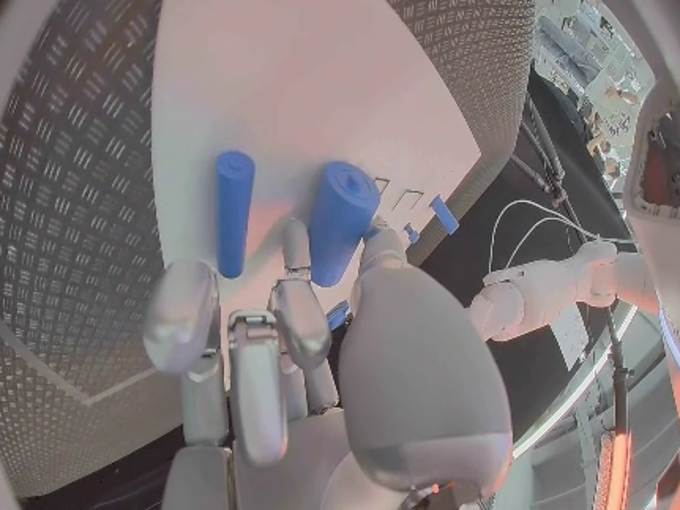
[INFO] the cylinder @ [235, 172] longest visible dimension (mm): 49
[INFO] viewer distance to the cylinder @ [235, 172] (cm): 6.4
